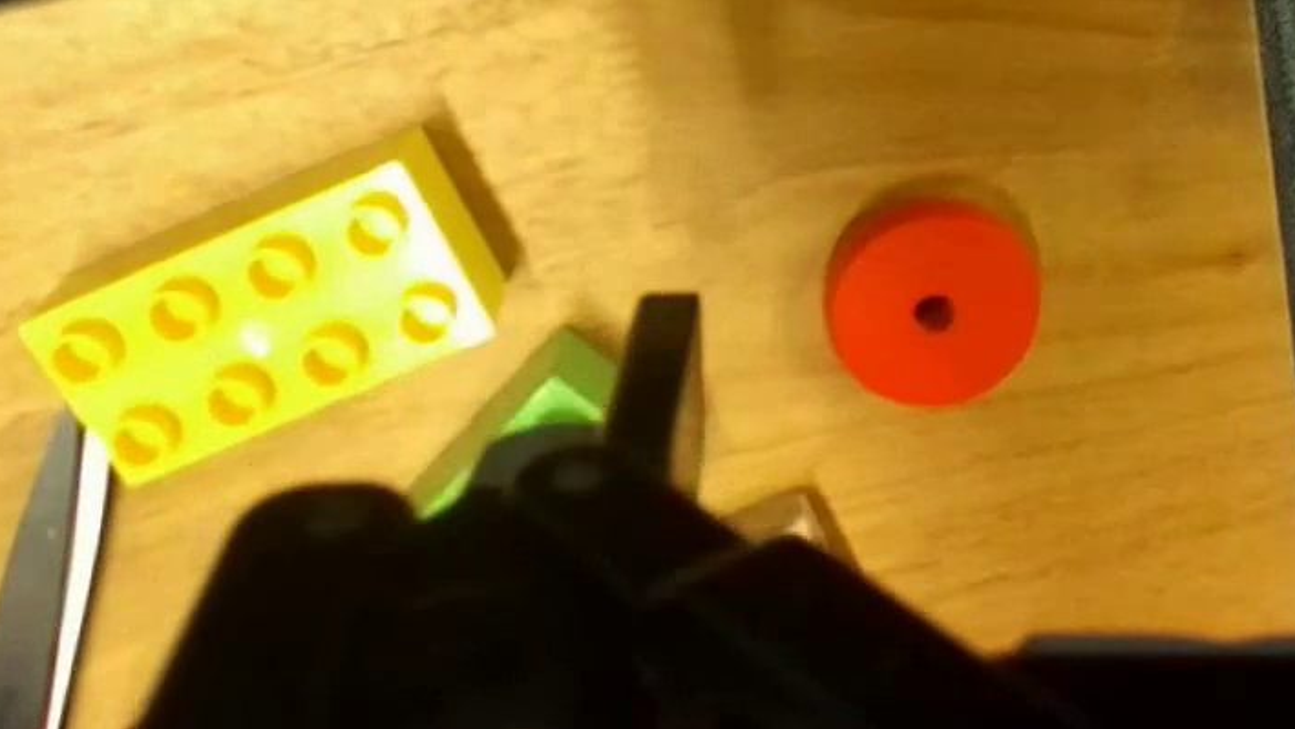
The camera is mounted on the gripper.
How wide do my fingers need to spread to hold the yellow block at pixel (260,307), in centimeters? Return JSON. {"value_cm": 3.4}
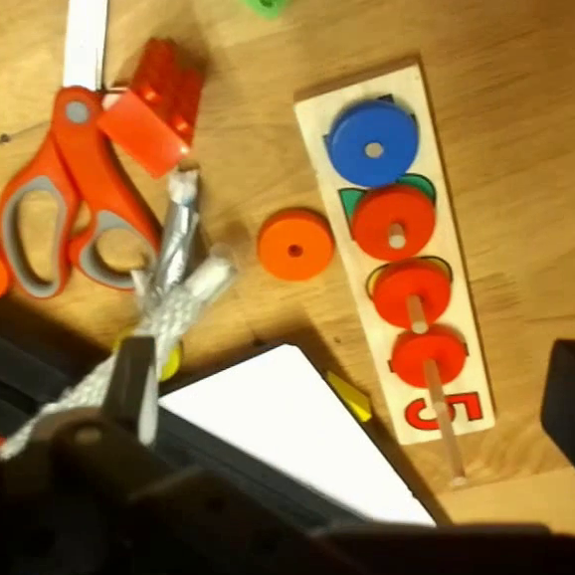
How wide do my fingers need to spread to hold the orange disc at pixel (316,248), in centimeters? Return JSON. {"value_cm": 3.7}
